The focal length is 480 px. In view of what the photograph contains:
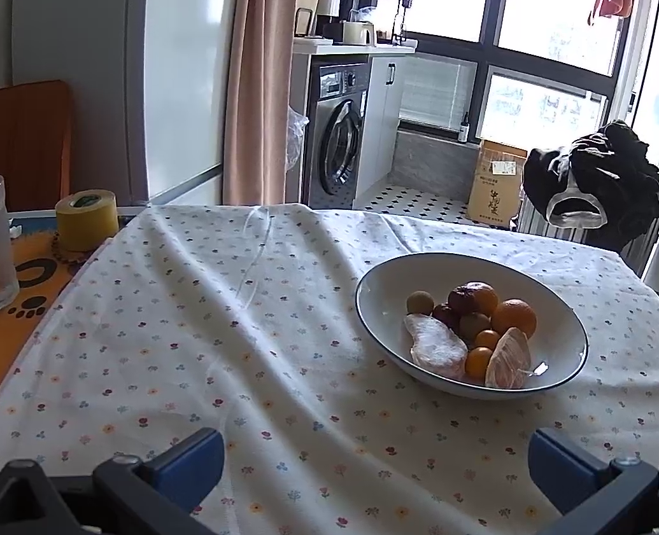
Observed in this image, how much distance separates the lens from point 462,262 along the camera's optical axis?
471 millimetres

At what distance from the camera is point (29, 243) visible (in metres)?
0.530

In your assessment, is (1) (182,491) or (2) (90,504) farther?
(1) (182,491)

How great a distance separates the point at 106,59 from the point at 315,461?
1003 mm

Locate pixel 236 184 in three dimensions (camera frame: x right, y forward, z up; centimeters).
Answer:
(-27.1, 134.7, 24.2)

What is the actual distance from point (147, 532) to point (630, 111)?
2.900 meters

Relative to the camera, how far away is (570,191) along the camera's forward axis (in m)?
1.216

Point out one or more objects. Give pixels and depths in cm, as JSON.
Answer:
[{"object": "cloth-covered worktop", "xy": [255, 378], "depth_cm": 34.7}]

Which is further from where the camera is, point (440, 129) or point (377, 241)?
point (440, 129)

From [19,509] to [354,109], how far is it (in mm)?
2134

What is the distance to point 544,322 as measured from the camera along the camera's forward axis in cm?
41.1

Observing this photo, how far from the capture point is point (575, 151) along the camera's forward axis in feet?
4.018

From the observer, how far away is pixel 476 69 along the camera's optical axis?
2.627 metres

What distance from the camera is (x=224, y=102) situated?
1.230 meters

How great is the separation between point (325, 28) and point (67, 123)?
1.410 metres

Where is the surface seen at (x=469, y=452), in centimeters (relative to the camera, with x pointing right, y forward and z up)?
(9.4, 29.5, -12.5)

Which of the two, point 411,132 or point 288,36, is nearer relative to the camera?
point 288,36

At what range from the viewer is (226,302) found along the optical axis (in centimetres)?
42.1
